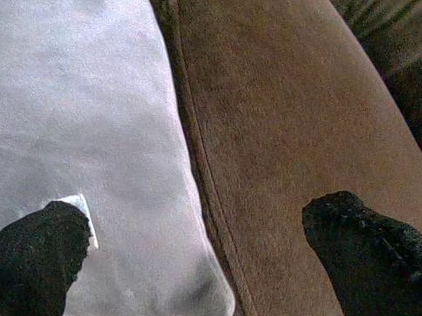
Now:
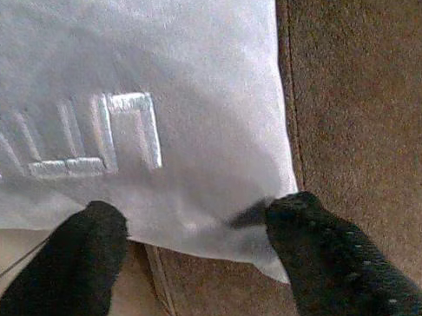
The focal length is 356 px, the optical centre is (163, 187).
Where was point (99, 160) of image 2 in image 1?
hidden
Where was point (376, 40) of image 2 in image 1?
[264, 135]
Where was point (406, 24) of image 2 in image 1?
[284, 122]
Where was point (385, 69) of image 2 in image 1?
[277, 155]
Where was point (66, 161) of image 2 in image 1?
hidden
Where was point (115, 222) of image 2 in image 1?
on the gripper
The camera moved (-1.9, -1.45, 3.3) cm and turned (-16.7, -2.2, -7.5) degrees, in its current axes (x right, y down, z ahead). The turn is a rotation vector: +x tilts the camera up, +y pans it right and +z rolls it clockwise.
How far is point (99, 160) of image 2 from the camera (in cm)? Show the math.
In image 1: hidden, so can't triangulate
Depth by eye ≈ 11.3 cm
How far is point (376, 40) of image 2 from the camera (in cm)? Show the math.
In image 1: (264, 135)
Lens distortion: small
With the camera's turn undone = (264, 135) rotated by (16.7, 2.2, 7.5) degrees = (302, 36)
Disparity in x = 302 - 376 = -74 px
Pixels from centre = 302 - 163 = 139 px
Depth = (focal length · move right - pixels from centre · move ahead) / disparity = (356 · (-1.9) - 139 · 3.3) / (-74) = (-676.4 - 458.7) / (-74) = -1135.1 / (-74) = 15.3 cm
